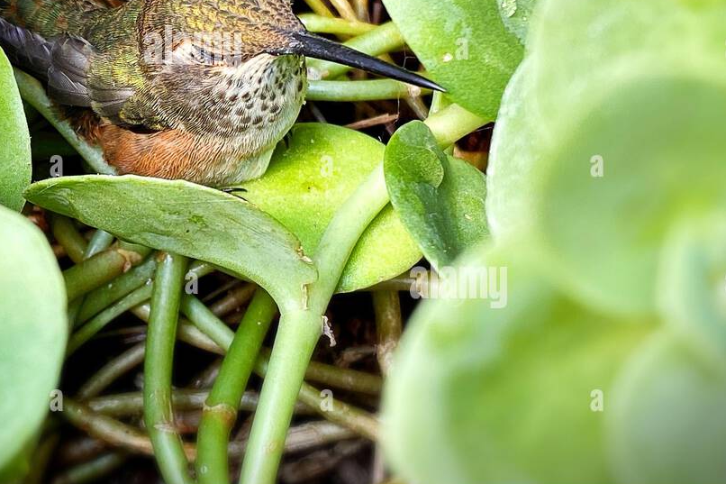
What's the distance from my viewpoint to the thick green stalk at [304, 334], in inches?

6.4 in

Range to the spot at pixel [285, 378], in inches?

6.3 in

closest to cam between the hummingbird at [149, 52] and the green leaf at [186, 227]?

The green leaf

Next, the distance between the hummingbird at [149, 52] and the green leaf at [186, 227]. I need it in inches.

1.9 in

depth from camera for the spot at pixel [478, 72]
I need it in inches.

6.5 in

